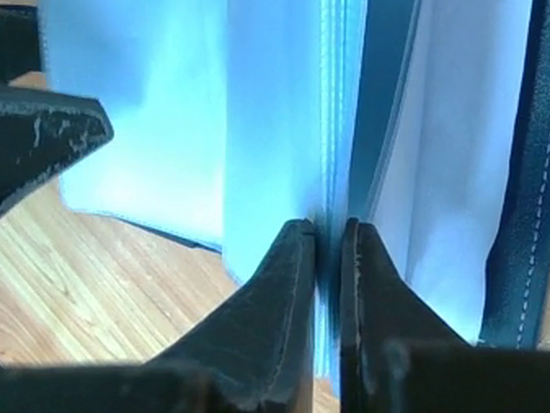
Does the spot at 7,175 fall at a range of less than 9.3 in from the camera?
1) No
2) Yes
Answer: 2)
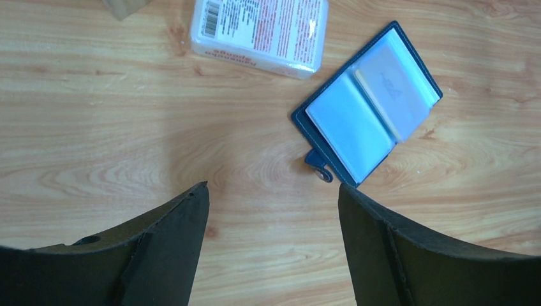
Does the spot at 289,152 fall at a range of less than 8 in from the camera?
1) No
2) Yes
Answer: 1)
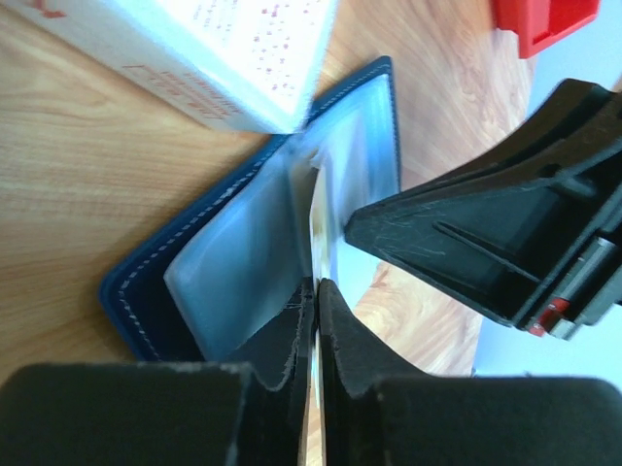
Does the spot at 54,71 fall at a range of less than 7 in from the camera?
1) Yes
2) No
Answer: 1)
